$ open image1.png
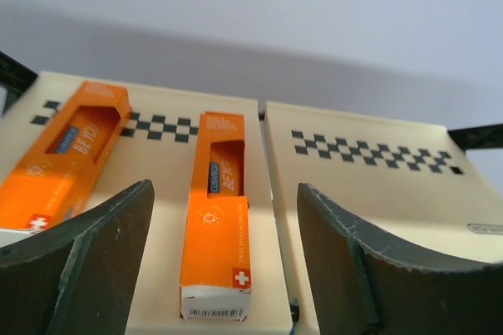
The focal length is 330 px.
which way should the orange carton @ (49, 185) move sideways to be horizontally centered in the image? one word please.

right

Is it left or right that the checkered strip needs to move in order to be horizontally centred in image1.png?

left

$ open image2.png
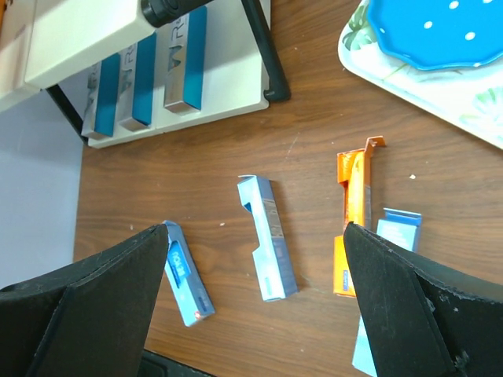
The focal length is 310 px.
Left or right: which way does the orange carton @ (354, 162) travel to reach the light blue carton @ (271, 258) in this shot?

left

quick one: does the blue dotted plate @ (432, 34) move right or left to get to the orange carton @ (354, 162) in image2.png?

left

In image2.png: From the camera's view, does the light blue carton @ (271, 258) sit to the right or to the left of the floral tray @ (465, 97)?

left

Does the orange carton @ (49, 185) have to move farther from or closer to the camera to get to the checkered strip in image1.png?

farther

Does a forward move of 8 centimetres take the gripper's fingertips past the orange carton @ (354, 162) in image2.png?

no

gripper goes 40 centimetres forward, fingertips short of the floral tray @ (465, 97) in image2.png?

no

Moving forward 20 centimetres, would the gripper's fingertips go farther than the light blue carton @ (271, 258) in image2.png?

yes

